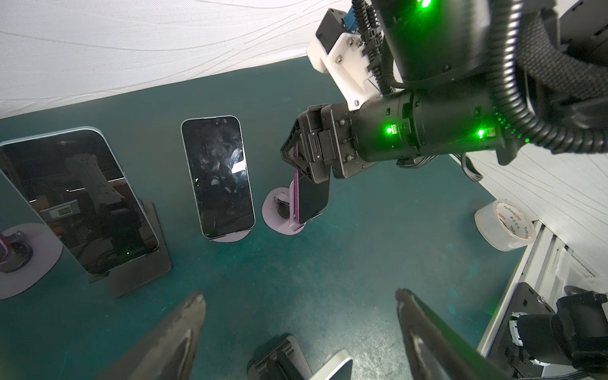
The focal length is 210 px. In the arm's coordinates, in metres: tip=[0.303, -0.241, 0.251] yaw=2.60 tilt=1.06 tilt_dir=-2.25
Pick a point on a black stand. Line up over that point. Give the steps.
Black stand: at (144, 269)
Going straight down, the gripper lands at: (257, 324)
Offset right in the picture ~ -0.155 m
Offset up in the picture ~ 0.060 m
Picture right, in the arm's axes = (cos(yaw), sin(yaw)) = (cos(2.60), sin(2.60)) = (-0.857, 0.516)
Picture up, in the arm's axes = (-sin(yaw), cos(yaw)) = (-0.516, -0.857)
Move = offset right * picture right + offset up * picture up = -0.155 * (-0.857, 0.516) + 0.060 * (-0.516, -0.857) = (0.102, -0.131) m
Goal = tip + move = (0.303, -0.241) + (0.102, -0.131) = (0.405, -0.372) m
Length of the move = sqrt(0.102**2 + (-0.131)**2) = 0.166 m
Lined up before the move (within 0.02 m)? 0.166 >= 0.02, so no
